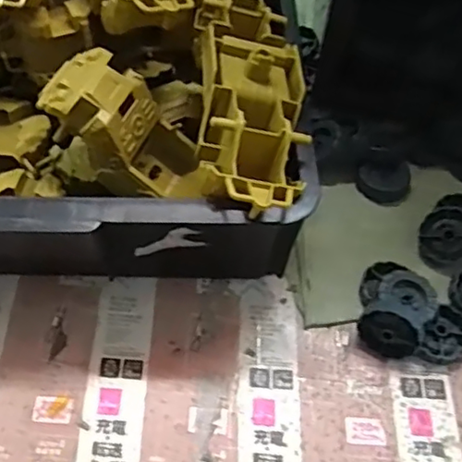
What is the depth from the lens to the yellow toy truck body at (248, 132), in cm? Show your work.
Opposite edges: (256, 42), (251, 218)
Physical span across the view ≈ 10.1 cm
Span in pixels = √((256 − 251)² + (218 − 42)²) = 176 px
Focal length ≈ 620 px
Depth = focal length × physical span ÷ span in pixels = 620 × 10.1 ÷ 176 = 35.6 cm
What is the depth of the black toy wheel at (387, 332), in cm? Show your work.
Opposite edges: (358, 334), (418, 334)
Physical span across the view ≈ 3.8 cm
Span in pixels = 418 − 358 = 60 px
Depth = focal length × physical span ÷ span in pixels = 620 × 3.8 ÷ 60 = 39.3 cm
